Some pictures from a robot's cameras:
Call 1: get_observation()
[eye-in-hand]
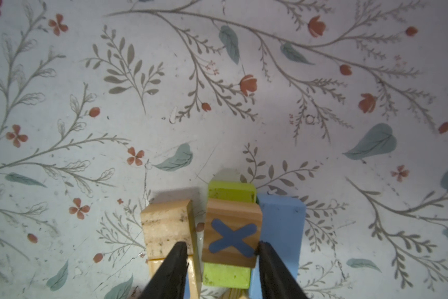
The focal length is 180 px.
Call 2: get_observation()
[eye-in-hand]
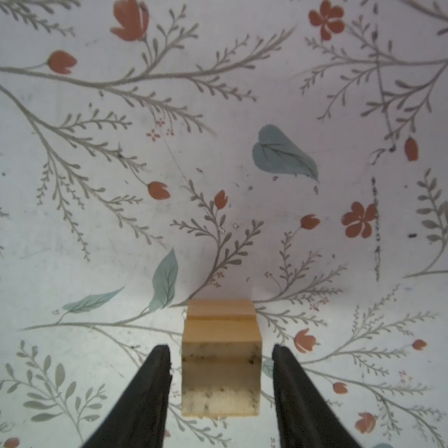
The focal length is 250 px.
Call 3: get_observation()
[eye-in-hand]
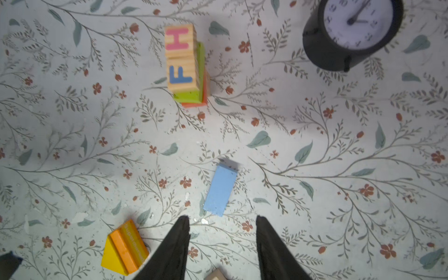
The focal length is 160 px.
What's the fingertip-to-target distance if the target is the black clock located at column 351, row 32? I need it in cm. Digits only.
23.8
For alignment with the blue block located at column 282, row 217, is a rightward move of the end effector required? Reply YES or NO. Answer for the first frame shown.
YES
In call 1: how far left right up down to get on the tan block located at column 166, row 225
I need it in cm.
left by 3.4, up by 0.0
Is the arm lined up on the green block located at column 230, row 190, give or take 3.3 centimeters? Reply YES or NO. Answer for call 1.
YES
